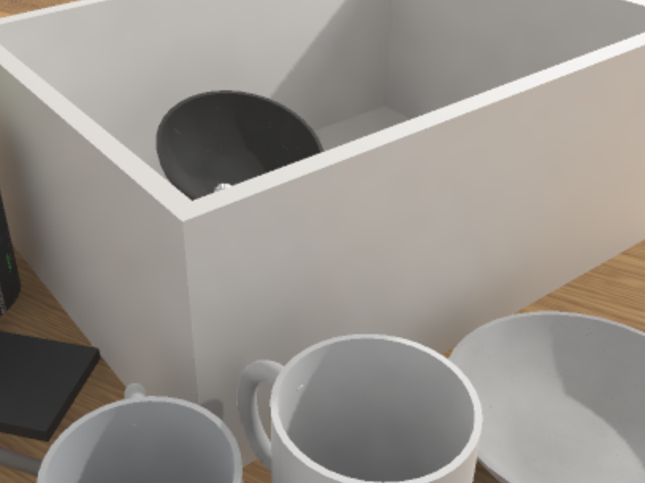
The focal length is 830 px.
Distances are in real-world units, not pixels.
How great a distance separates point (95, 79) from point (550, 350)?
1.221ft

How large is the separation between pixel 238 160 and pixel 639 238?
0.305 m

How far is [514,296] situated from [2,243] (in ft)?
1.113

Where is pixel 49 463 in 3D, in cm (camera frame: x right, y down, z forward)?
(-11.3, 9.2, 34.0)

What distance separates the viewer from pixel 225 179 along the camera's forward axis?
59.3cm

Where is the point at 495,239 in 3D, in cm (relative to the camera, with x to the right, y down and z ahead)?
(10.4, -0.1, 51.2)

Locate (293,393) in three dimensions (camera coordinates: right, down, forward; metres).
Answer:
(-0.013, 0.069, 0.379)

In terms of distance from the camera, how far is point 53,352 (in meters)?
0.514

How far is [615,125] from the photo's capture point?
0.540 meters

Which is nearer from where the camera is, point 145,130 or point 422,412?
point 422,412

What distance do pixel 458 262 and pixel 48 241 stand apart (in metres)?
0.264

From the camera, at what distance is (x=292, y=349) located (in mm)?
435

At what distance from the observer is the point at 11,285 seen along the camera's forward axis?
1.808 ft

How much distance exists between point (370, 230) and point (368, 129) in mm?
370

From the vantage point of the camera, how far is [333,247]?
41.8 cm

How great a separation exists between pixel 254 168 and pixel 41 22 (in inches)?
7.18

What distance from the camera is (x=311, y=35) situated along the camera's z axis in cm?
72.5

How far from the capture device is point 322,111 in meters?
0.776

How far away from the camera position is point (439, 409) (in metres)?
0.388
